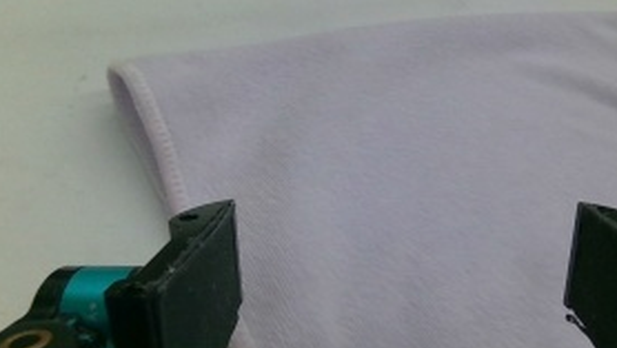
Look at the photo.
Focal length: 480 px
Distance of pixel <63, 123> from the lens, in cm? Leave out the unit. 19
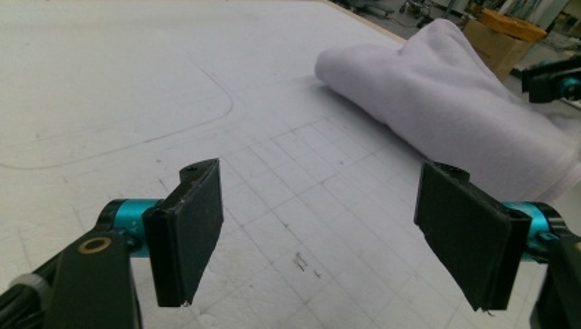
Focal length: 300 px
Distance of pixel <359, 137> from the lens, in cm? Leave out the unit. 23
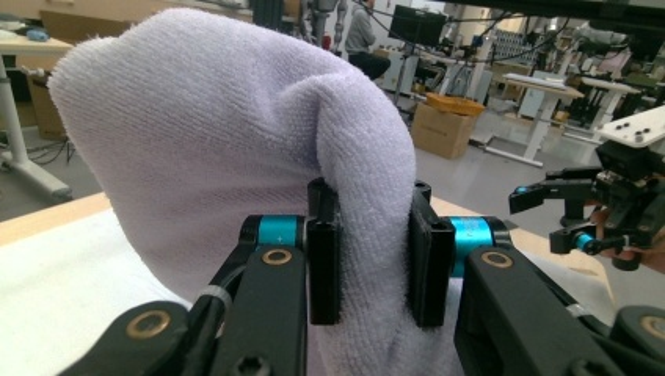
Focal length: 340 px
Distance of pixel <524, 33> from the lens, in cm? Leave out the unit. 338
